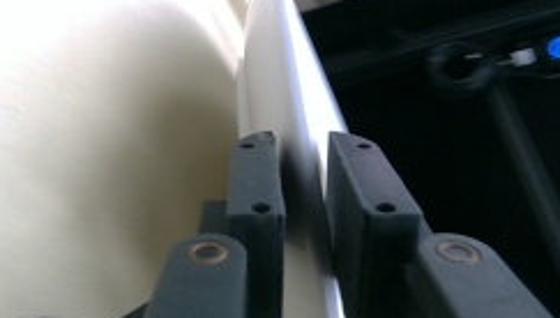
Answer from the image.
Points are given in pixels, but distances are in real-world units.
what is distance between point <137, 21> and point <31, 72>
As the crow flies, point <137, 21> to point <31, 72> is 0.2ft.
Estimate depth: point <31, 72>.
From the viewpoint of this photo, point <31, 72> is 0.4ft away.
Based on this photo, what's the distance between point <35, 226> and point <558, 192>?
In the real scene, point <35, 226> and point <558, 192> are separated by 4.4ft, point to point.
